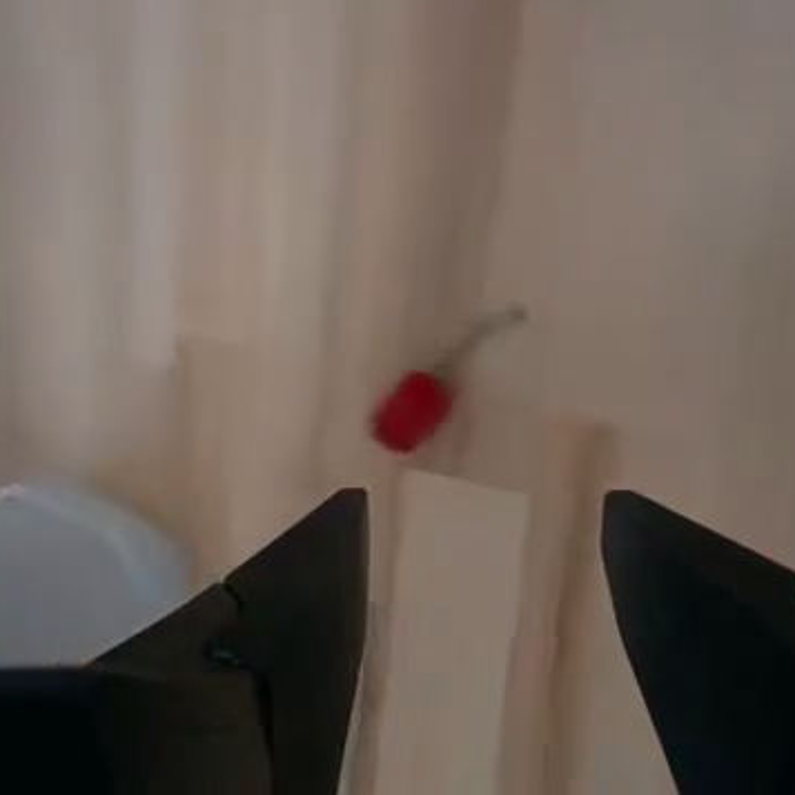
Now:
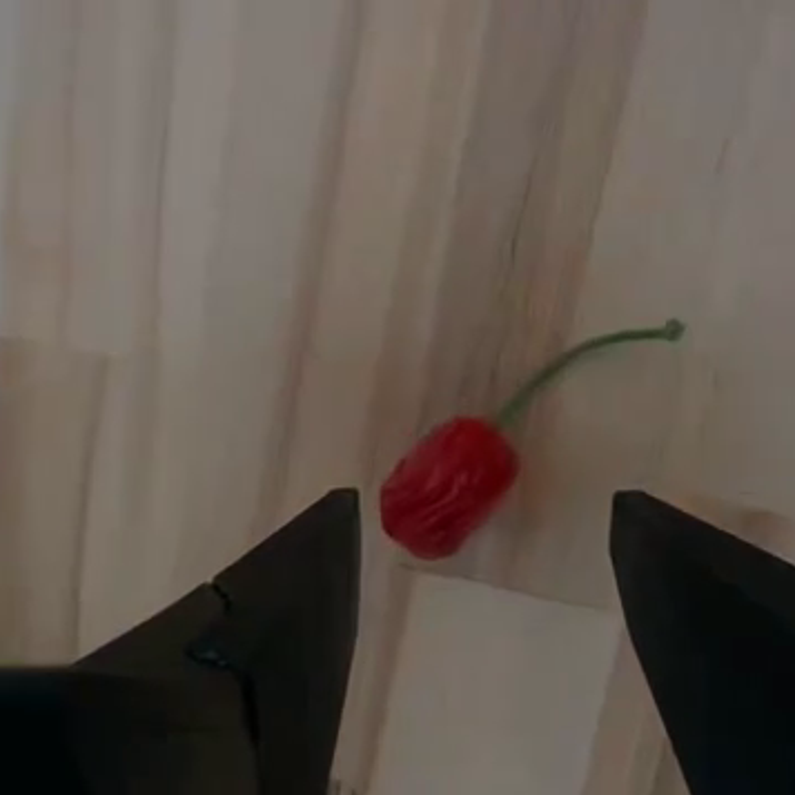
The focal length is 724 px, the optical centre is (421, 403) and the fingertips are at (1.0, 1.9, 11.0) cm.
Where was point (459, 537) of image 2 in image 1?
[423, 440]
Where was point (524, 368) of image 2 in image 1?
[455, 338]
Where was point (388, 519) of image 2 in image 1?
[381, 432]
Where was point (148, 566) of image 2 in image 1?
[257, 479]
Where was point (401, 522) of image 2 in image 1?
[389, 433]
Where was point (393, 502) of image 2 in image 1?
[375, 420]
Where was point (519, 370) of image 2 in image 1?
[453, 340]
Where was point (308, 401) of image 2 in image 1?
[336, 367]
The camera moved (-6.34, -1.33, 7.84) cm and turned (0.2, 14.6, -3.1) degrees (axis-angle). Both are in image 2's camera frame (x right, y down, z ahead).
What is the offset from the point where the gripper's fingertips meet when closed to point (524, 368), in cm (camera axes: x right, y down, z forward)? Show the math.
Same point in image 1: (455, 338)
Lens distortion: small
With the camera's turn undone = (455, 338) rotated by (-0.2, -14.6, 3.1) degrees = (272, 336)
Parallax in x = 272 - 524 = -252 px
Pixels from centre = 272 - 421 = -149 px
Depth = (focal length × move right - pixels from centre × move ahead) / parallax = (724 × (-6.34) - (-149) × 7.84) / (-252) = (-4590.16 - (-1168.16)) / (-252) = -3422 / (-252) = 13.6 cm
Right of the camera = (x - centre x) × depth / focal length = (524 - 421) × 13.6 / 724 = 1.9 cm
Down from the camera = (y - centre y) × depth / focal length = (368 - 403) × 13.6 / 724 = -0.7 cm
From the fingertips = (right, down, depth) - fingertips = (1.9, -0.7, 13.6) - (1.0, 1.9, 11.0) = (0.9, -2.6, 2.6) cm
If I closed now, would that point be between the fingertips? no
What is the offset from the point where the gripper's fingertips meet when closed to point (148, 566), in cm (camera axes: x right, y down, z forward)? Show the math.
Same point in image 1: (257, 479)
Lens distortion: small
With the camera's turn undone = (257, 479) rotated by (-0.2, -14.6, 3.1) degrees = (42, 474)
Parallax in x = 42 - 148 = -106 px
Pixels from centre = 42 - 421 = -379 px
Depth = (focal length × move right - pixels from centre × move ahead) / parallax = (724 × (-6.34) - (-379) × 7.84) / (-106) = (-4590.16 - (-2971.36)) / (-106) = -1618.8 / (-106) = 15.3 cm
Right of the camera = (x - centre x) × depth / focal length = (148 - 421) × 15.3 / 724 = -5.8 cm
Down from the camera = (y - centre y) × depth / focal length = (566 - 403) × 15.3 / 724 = 3.4 cm
From the fingertips = (right, down, depth) - fingertips = (-5.8, 3.4, 15.3) - (1.0, 1.9, 11.0) = (-6.8, 1.5, 4.3) cm
If I closed now, would that point be between the fingertips? no
